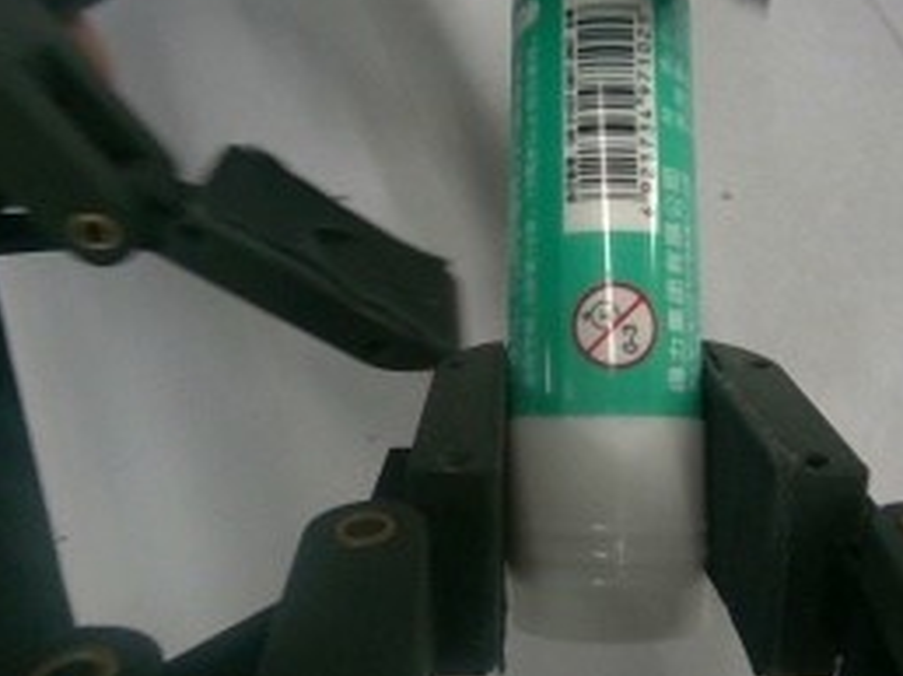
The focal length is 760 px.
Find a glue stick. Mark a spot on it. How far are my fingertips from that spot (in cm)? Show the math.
Where the fingertips would meet: pixel (593, 422), depth: about 11.2 cm
Glue stick: pixel (603, 306), depth: about 7.7 cm
Ahead = object depth - fingertip depth = 7.7 - 11.2 = -3.5 cm
Right of the fingertips: about -0.2 cm
Down from the fingertips: about -1.4 cm
Straight-line distance = sqrt(ahead^2 + right^2 + down^2) = sqrt((-3.5)^2 + (-0.2)^2 + (-1.4)^2) = 3.8 cm
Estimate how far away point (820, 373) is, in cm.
13.5
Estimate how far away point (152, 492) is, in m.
0.158
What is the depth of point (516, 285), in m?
0.083
